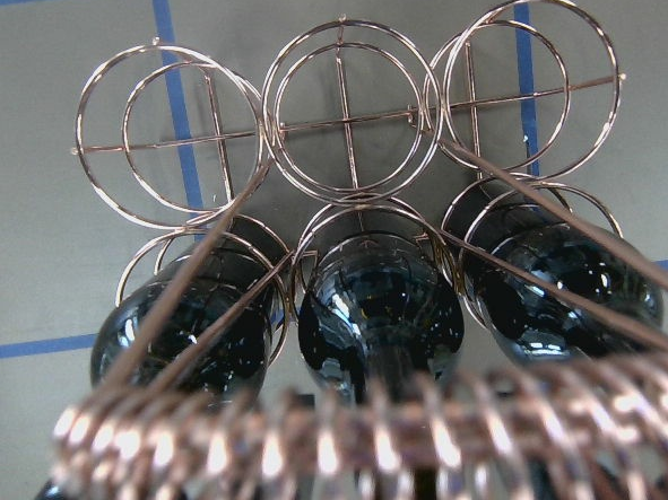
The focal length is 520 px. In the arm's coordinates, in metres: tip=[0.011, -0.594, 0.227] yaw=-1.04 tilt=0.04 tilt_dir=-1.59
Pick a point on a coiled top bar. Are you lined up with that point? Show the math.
Coiled top bar: pixel (373, 437)
Going straight down, the gripper lands at: (372, 275)
Error right in the image ≈ -0.011 m
Error up in the image ≈ 0.015 m (measured parallel to the ground, though from here the point appears below the landing spot)
Image right, in the arm's axes = (cos(yaw), sin(yaw)) = (cos(-1.04), sin(-1.04)) = (0.506, -0.862)
Image up, in the arm's axes = (-sin(yaw), cos(yaw)) = (0.862, 0.506)
Move = error right × image right + error up × image up = -0.011 × (0.506, -0.862) + 0.015 × (0.862, 0.506) = (0.007, 0.017) m
Goal = tip + move = (0.011, -0.594) + (0.007, 0.017) = (0.018, -0.577) m
Distance to move = √(0.007² + 0.017²) = 0.018 m
Lined up (within 0.02 m)? 0.018 < 0.02, so yes
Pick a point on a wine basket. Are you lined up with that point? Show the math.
Wine basket: pixel (343, 113)
Going straight down, the gripper lands at: (372, 275)
Error right in the image ≈ -0.019 m
Error up in the image ≈ 0.114 m
Image right, in the arm's axes = (cos(yaw), sin(yaw)) = (cos(-1.04), sin(-1.04)) = (0.506, -0.862)
Image up, in the arm's axes = (-sin(yaw), cos(yaw)) = (0.862, 0.506)
Move = error right × image right + error up × image up = -0.019 × (0.506, -0.862) + 0.114 × (0.862, 0.506) = (0.089, 0.074) m
Goal = tip + move = (0.011, -0.594) + (0.089, 0.074) = (0.100, -0.520) m
Distance to move = √(0.089² + 0.074²) = 0.116 m
Lined up (within 0.02 m)? 0.116 ≥ 0.02, so no
